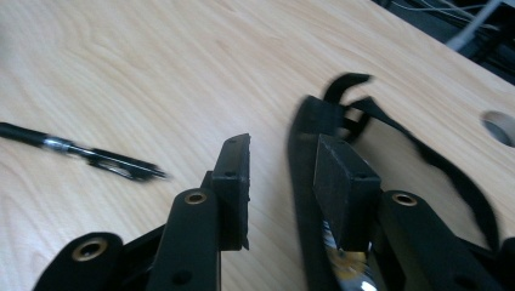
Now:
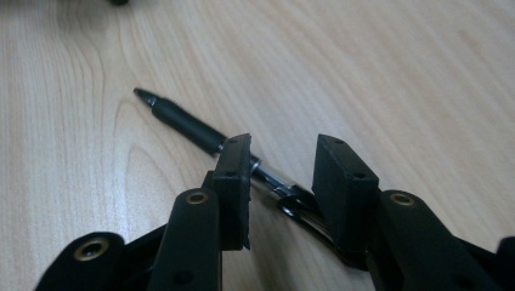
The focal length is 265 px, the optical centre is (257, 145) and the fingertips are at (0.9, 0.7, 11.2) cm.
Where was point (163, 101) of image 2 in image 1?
[2, 123]
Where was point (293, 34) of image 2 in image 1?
[100, 65]
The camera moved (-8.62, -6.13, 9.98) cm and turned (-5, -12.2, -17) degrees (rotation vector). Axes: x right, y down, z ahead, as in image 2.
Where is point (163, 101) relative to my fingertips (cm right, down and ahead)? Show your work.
Match in image 1: (2, 123)
Lens distortion: small
Corrected for the turn = (2, 123) rotated by (5, 12.2, 17) degrees = (106, 48)
Disparity in x = 106 - 163 = -57 px
Pixels from centre = 106 - 257 = -151 px
Depth = (focal length * move right - pixels from centre * move ahead) / disparity = (265 * (-8.62) - (-151) * 9.98) / (-57) = (-2284.3 - (-1506.98)) / (-57) = -777.32 / (-57) = 13.6 cm
Right of the camera = (x - centre x) * depth / focal length = (163 - 257) * 13.6 / 265 = -4.8 cm
Down from the camera = (y - centre y) * depth / focal length = (101 - 145) * 13.6 / 265 = -2.3 cm
From the fingertips = (right, down, depth) - fingertips = (-4.8, -2.3, 13.6) - (0.9, 0.7, 11.2) = (-5.7, -3.0, 2.4) cm
If I closed now, would that point be between the fingertips? no
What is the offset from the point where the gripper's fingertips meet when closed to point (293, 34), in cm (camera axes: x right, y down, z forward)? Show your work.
Match in image 1: (100, 65)
Lens distortion: small
Corrected for the turn = (100, 65) rotated by (5, 12.2, 17) degrees = (195, 15)
Disparity in x = 195 - 293 = -98 px
Pixels from centre = 195 - 257 = -62 px
Depth = (focal length * move right - pixels from centre * move ahead) / disparity = (265 * (-8.62) - (-62) * 9.98) / (-98) = (-2284.3 - (-618.76)) / (-98) = -1665.54 / (-98) = 17.0 cm
Right of the camera = (x - centre x) * depth / focal length = (293 - 257) * 17.0 / 265 = 2.3 cm
Down from the camera = (y - centre y) * depth / focal length = (34 - 145) * 17.0 / 265 = -7.1 cm
From the fingertips = (right, down, depth) - fingertips = (2.3, -7.1, 17.0) - (0.9, 0.7, 11.2) = (1.4, -7.8, 5.8) cm
If I closed now, would that point be between the fingertips? no
